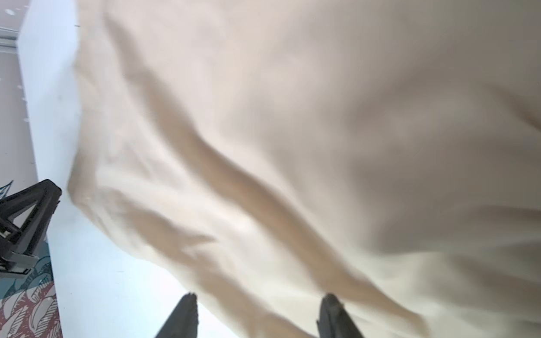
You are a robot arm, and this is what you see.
distance from camera to point <128, 320>:
0.394 m
point <226, 27> depth estimate:
0.159 m
point <139, 88> distance from viewpoint:
0.224 m
point <176, 282> depth value:
0.303 m
further back: point <30, 102> or point <58, 1>:
point <30, 102>
point <42, 99> camera range:
0.549 m
